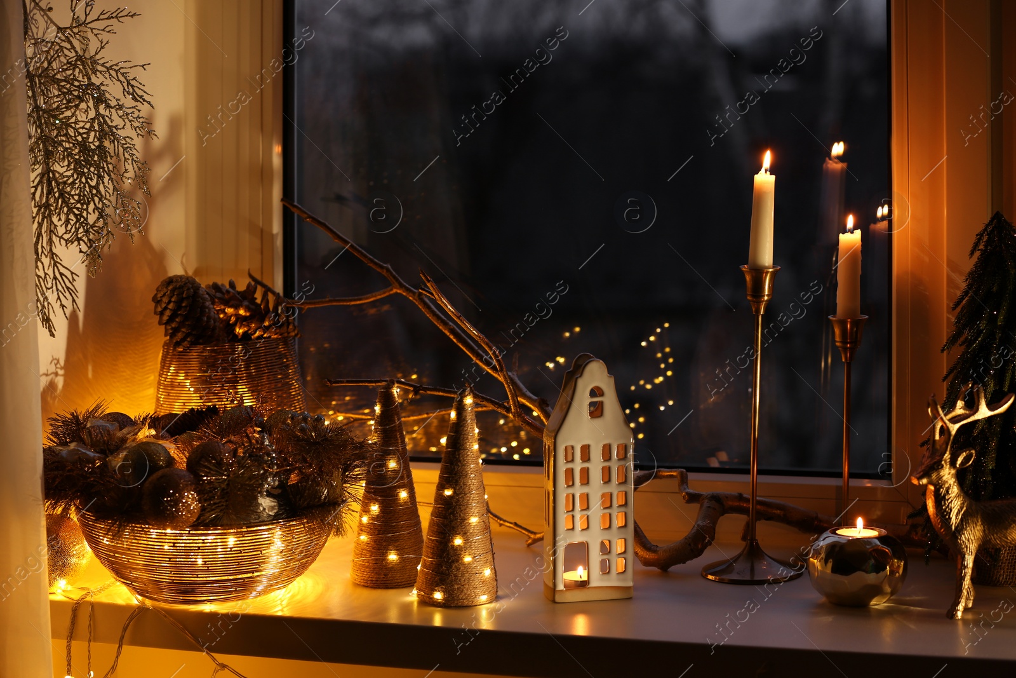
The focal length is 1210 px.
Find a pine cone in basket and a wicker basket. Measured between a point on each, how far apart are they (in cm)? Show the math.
Pine cone in basket: pixel (251, 311), depth ≈ 122.9 cm
Wicker basket: pixel (206, 557), depth ≈ 104.5 cm
Difference in the image plane ≈ 21.7 cm
Depth difference = 122.9 - 104.5 = 18.4 cm
Distance = √(difference in the image plane² + depth difference²) = √(21.7² + 18.4²) = 28.5 cm
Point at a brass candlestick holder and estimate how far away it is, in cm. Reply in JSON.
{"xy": [754, 553], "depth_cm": 115.4}
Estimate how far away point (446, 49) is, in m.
1.33
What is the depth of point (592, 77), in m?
1.31
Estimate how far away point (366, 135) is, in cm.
135.5
